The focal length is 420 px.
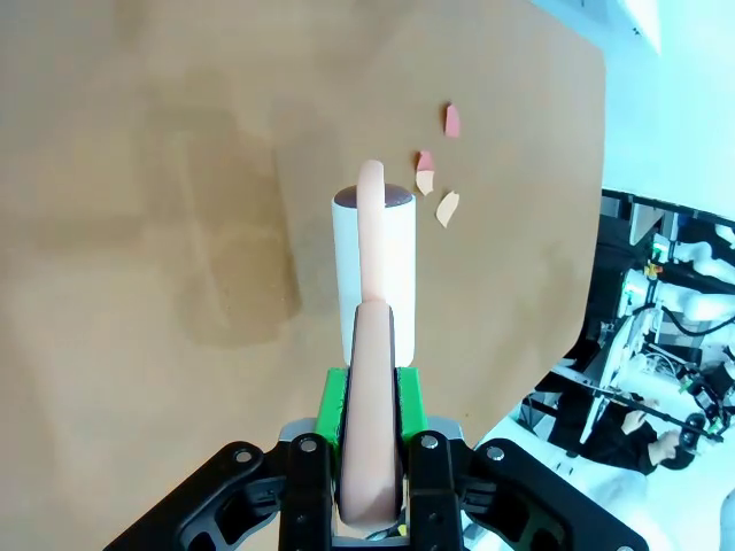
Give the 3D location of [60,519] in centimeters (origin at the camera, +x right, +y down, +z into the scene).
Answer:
(-19.0, 14.7, 17.6)

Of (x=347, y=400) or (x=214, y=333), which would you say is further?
(x=214, y=333)

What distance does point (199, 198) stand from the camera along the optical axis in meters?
0.205

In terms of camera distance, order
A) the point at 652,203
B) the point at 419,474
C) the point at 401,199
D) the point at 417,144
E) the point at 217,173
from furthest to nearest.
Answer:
the point at 652,203 > the point at 417,144 > the point at 217,173 > the point at 401,199 > the point at 419,474

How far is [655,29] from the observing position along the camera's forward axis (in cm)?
76.2

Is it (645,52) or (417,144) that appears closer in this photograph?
(417,144)

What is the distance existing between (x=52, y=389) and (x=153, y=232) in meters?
0.102

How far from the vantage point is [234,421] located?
257mm

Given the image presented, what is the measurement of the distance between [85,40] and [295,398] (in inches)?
10.25

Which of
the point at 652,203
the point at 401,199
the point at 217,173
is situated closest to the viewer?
the point at 401,199

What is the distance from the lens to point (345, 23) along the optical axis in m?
0.232

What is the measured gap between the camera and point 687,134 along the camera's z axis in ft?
2.986

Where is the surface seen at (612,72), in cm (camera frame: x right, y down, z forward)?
(75.9, -64.6, 101.0)

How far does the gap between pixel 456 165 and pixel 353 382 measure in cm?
26.4

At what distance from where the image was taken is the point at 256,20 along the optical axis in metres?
0.193

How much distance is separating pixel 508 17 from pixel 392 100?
20.8cm

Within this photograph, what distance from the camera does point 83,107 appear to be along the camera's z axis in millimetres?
150

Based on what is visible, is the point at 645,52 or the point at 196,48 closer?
the point at 196,48

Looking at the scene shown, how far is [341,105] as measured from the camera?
25.0 centimetres

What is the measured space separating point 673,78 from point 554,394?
71.53 inches

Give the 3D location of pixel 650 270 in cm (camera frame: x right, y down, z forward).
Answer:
(144.2, -6.2, 177.2)

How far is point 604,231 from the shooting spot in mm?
1611

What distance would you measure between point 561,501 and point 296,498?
0.062m
